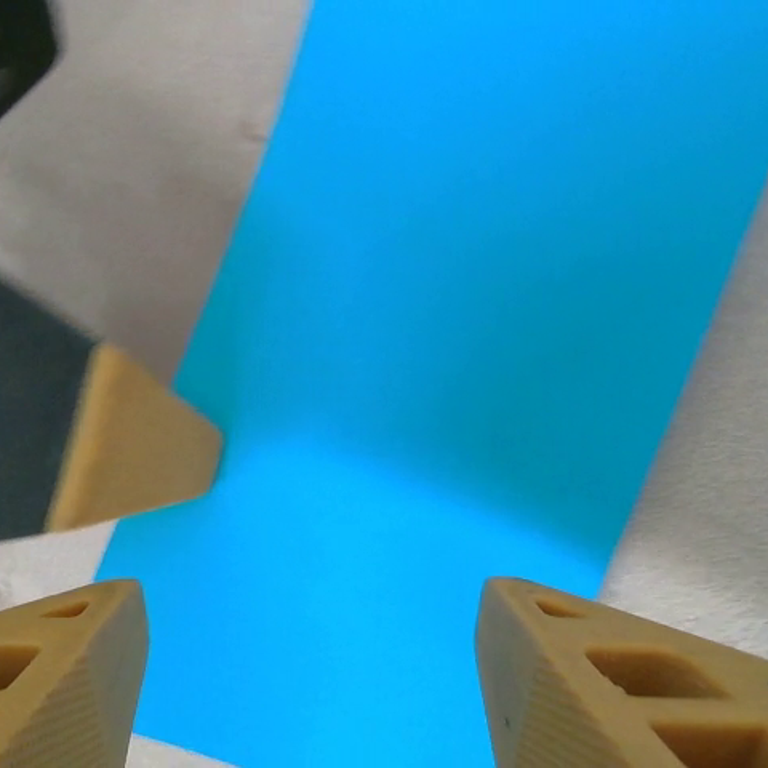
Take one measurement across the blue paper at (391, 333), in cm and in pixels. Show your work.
Physical size ≈ 10.5 cm
Edges: (223, 269), (660, 435)
Size in the image = √((660 - 223)² + (435 - 269)²) = 467 px
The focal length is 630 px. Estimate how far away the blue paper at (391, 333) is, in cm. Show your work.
Depth = focal length · physical size / size in the image = 630 · 10.5 / 467 = 14.2 cm
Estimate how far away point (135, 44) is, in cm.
18.6
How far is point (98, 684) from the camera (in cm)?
7.6
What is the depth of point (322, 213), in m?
0.152
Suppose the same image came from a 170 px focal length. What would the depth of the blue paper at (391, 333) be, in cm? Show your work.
Depth = focal length · physical size / size in the image = 170 · 10.5 / 467 = 3.8 cm
